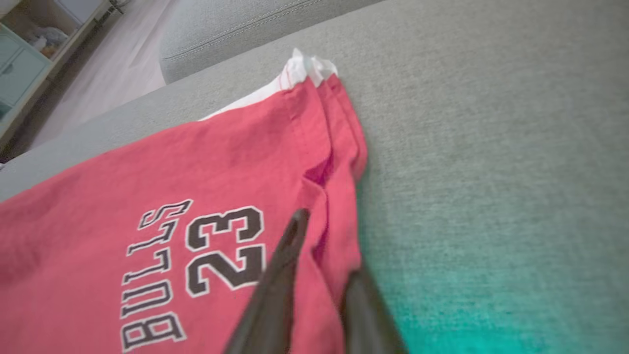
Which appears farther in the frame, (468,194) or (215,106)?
(215,106)

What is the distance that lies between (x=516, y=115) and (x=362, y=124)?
0.062 meters

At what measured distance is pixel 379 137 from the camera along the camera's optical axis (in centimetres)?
11.0

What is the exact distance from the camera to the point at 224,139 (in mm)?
119

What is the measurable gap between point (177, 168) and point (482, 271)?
5.32 inches

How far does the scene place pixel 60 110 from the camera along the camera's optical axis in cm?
171.8

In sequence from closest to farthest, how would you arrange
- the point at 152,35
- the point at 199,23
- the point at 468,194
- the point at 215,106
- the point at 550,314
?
the point at 550,314, the point at 468,194, the point at 215,106, the point at 199,23, the point at 152,35

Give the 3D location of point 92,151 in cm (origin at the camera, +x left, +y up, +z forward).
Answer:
(21.4, 4.4, 22.6)

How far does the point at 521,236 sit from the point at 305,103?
10.2cm

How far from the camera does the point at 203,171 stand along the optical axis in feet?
0.382

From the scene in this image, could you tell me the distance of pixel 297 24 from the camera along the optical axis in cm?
32.2

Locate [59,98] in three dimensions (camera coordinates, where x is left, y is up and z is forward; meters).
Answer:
(2.072, 0.798, 1.857)

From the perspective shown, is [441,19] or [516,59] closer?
[516,59]

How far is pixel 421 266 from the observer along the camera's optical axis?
3.19 inches

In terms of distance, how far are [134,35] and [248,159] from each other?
2.551m

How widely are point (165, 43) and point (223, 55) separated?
147 millimetres

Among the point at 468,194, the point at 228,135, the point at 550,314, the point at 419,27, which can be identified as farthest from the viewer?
the point at 419,27

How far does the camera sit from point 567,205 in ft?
0.243

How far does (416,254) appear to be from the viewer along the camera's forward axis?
8.3 cm

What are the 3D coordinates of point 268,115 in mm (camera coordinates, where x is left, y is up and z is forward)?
(23, 40, 119)

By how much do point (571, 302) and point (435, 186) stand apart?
0.167 feet

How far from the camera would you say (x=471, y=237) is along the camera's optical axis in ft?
0.261

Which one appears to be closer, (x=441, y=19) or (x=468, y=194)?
(x=468, y=194)
